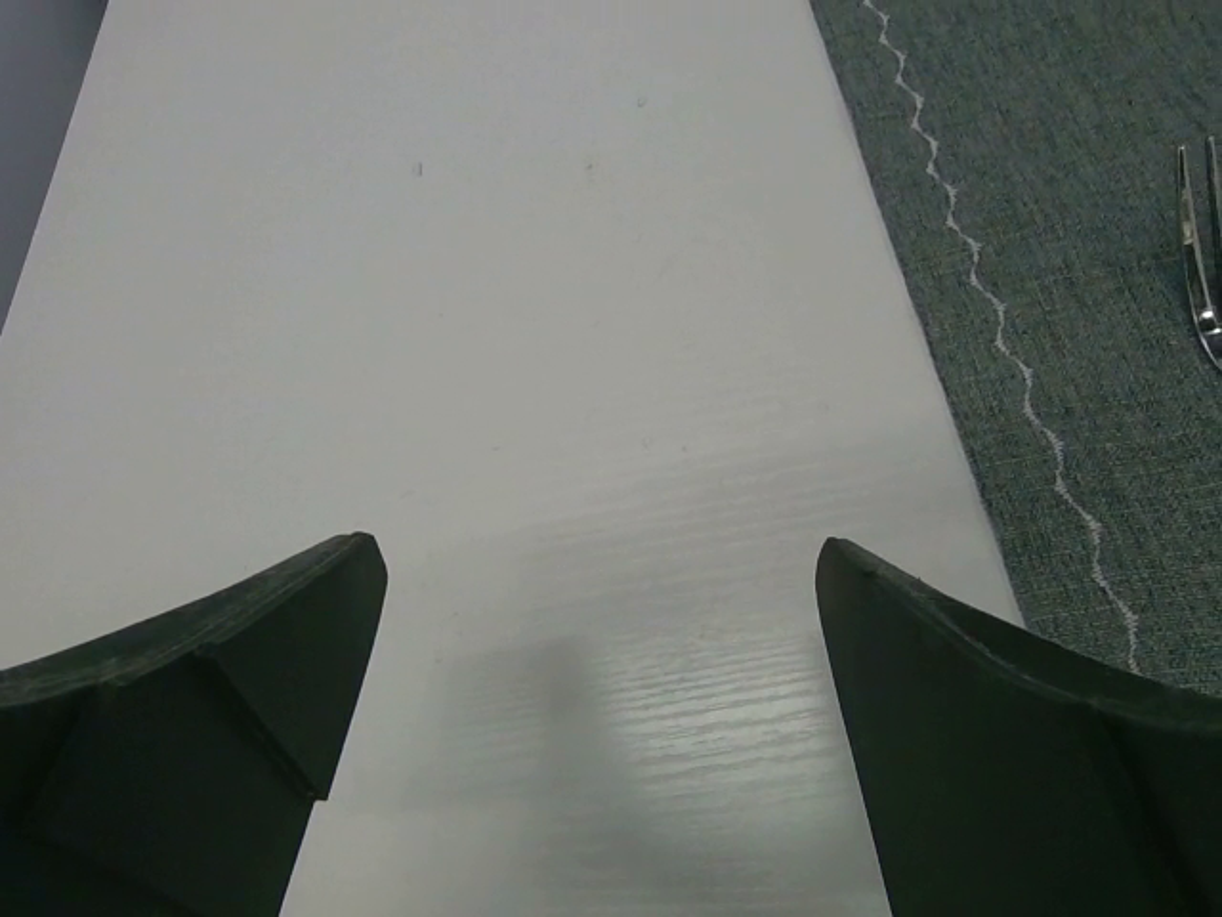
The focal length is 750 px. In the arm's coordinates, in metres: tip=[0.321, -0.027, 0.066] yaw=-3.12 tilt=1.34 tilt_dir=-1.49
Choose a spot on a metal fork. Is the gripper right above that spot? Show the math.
Metal fork: pixel (1194, 276)
Going straight down, the gripper lands at: (655, 619)
Error right in the picture ≈ 0.152 m
Error up in the picture ≈ 0.086 m
Picture right, in the arm's axes = (cos(yaw), sin(yaw)) = (cos(-3.12), sin(-3.12)) = (-1.000, -0.022)
Picture up, in the arm's axes = (-sin(yaw), cos(yaw)) = (0.022, -1.000)
Move = error right * picture right + error up * picture up = 0.152 * (-1.000, -0.022) + 0.086 * (0.022, -1.000) = (-0.150, -0.089) m
Goal = tip + move = (0.321, -0.027) + (-0.150, -0.089) = (0.171, -0.116) m
Length of the move = sqrt((-0.150)^2 + (-0.089)^2) = 0.174 m
Lined up (within 0.02 m)? 0.174 >= 0.02, so no
